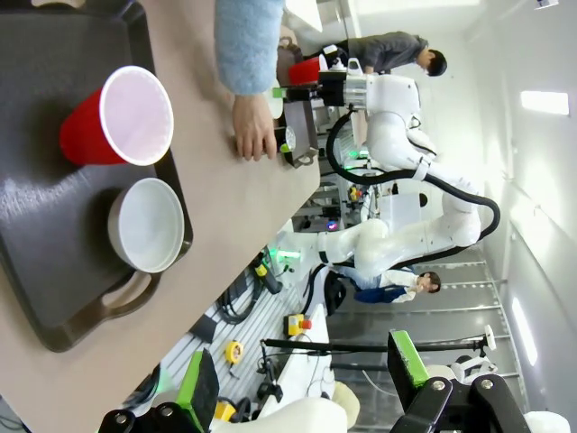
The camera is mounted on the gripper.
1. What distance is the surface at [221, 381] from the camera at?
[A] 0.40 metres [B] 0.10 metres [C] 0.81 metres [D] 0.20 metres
[C] 0.81 metres
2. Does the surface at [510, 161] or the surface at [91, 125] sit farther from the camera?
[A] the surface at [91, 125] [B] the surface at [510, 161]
[B] the surface at [510, 161]
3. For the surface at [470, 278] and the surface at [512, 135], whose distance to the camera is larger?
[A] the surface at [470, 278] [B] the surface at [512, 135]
[A] the surface at [470, 278]
